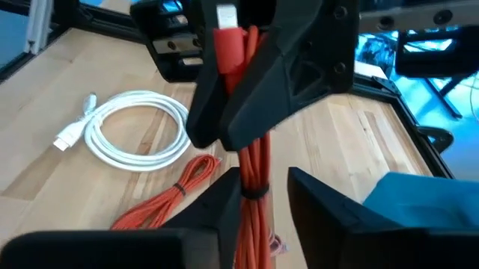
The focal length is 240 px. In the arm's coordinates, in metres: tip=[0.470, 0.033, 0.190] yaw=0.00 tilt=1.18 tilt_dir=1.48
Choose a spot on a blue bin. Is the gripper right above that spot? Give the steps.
Blue bin: at (424, 202)
Where the gripper would land: below the picture
Gap right in the picture ≈ 0.316 m
Gap up in the picture ≈ 0.134 m
Picture right, in the arm's axes = (cos(yaw), sin(yaw)) = (cos(0.00), sin(0.00)) = (1.000, 0.000)
Picture up, in the arm's axes = (-sin(yaw), cos(yaw)) = (0.000, 1.000)
Move = gap right * picture right + gap up * picture up = 0.316 * (1.000, 0.000) + 0.134 * (0.000, 1.000) = (0.316, 0.134) m
New position = tip + move = (0.470, 0.033) + (0.316, 0.134) = (0.786, 0.167) m
Distance to move = sqrt(0.316^2 + 0.134^2) = 0.343 m
Lined up (within 0.02 m)? 0.343 >= 0.02, so no
